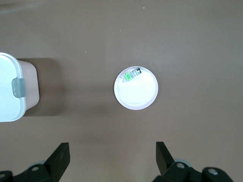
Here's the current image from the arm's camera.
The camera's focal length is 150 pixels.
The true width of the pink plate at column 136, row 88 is 18.6cm.
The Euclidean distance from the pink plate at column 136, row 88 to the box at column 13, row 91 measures 45.1cm.
